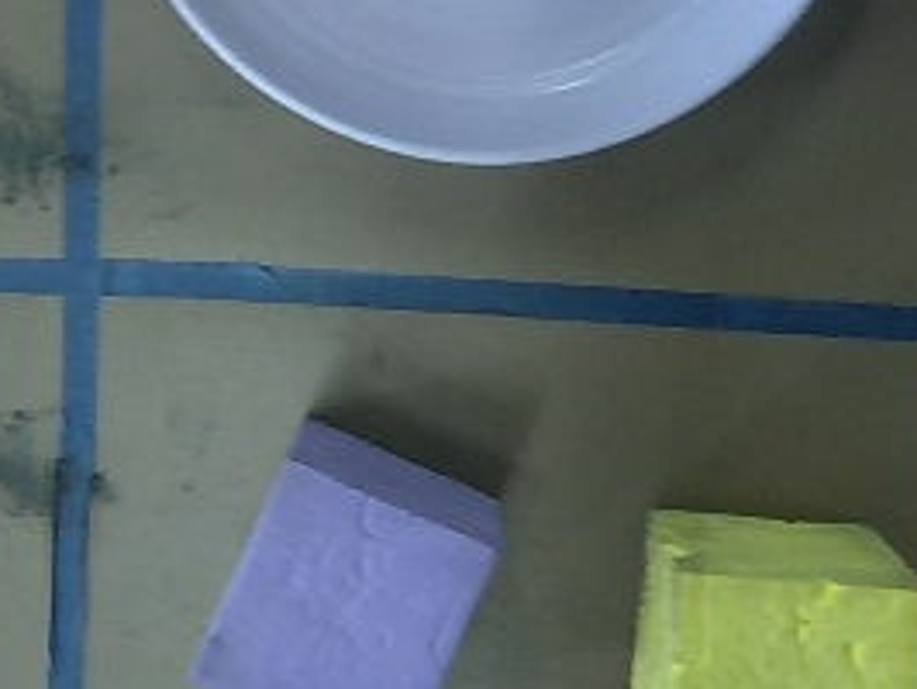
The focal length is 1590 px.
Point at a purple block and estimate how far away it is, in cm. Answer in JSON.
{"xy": [370, 556], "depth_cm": 36.2}
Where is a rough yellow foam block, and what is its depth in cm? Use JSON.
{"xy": [784, 639], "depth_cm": 36.0}
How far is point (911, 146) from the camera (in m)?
0.402
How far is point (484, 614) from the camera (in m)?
0.423
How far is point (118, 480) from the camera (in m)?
0.421
